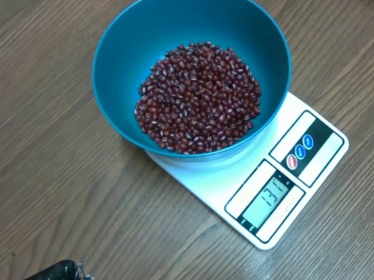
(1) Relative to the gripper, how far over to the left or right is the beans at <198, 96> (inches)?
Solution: Left: 1.3 inches.
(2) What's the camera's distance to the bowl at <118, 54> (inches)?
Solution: 11.2 inches.
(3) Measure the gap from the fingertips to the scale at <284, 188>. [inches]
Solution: 8.9 inches.
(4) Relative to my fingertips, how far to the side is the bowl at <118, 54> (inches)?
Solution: Left: 4.2 inches.
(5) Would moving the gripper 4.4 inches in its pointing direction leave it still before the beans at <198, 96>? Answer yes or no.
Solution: Yes.
